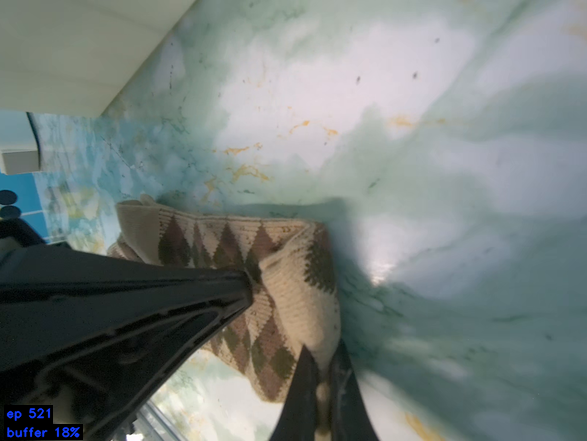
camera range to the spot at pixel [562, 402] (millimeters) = 58
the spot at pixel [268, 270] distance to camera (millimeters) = 90
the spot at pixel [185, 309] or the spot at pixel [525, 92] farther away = spot at pixel [185, 309]
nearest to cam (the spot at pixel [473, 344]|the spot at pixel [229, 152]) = spot at pixel [473, 344]
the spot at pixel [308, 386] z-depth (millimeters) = 70
